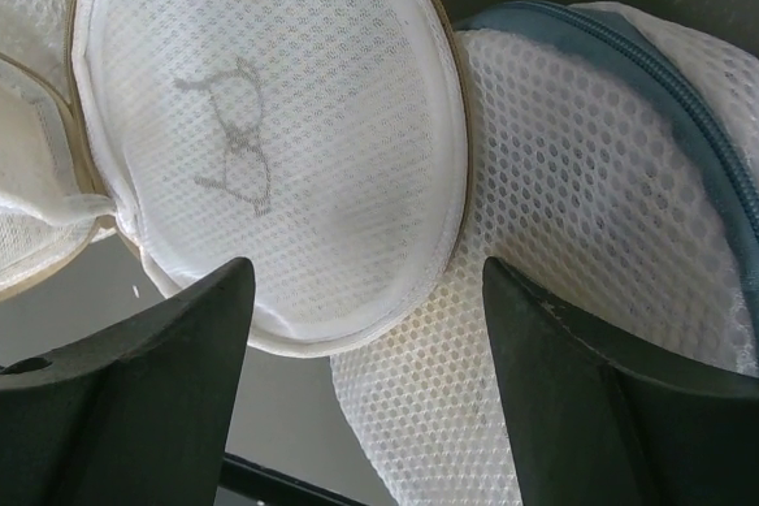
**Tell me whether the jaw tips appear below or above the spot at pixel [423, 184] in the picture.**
Below

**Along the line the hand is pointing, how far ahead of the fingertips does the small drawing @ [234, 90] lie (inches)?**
2.3 in

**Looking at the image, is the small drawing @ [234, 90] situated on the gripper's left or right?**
Left

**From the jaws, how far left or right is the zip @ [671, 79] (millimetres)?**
61 mm to the right

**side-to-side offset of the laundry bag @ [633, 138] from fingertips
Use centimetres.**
5.7 cm to the right

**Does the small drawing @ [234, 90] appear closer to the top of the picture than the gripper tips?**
Yes

